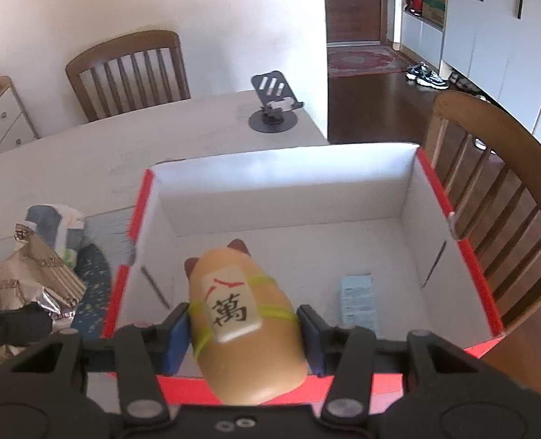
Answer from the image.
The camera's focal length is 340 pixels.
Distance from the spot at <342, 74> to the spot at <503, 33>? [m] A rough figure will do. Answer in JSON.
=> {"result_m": 1.25}
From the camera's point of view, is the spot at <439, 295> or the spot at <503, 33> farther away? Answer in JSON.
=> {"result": "spot at <503, 33>"}
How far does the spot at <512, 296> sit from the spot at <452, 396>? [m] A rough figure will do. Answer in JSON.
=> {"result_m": 1.34}
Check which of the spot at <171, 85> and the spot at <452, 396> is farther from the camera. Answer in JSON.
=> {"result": "spot at <171, 85>"}
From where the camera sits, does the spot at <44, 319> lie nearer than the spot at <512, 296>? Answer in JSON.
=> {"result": true}
